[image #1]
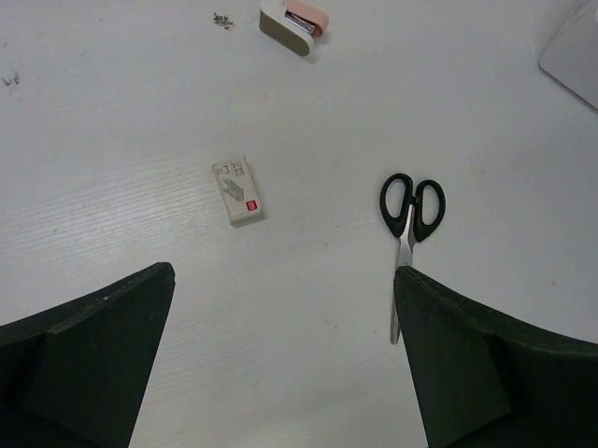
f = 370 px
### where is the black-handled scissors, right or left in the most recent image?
right

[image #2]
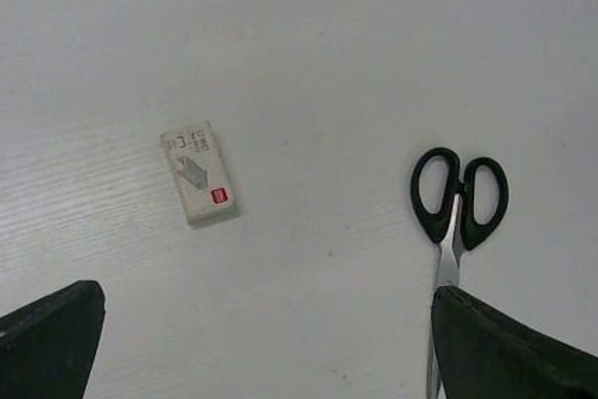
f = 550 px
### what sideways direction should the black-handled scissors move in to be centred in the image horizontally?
left

